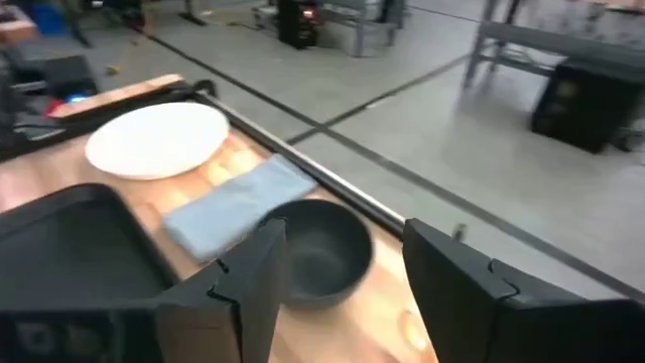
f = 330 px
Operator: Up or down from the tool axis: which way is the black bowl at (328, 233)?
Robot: down
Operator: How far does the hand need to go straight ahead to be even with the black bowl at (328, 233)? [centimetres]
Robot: 29.5
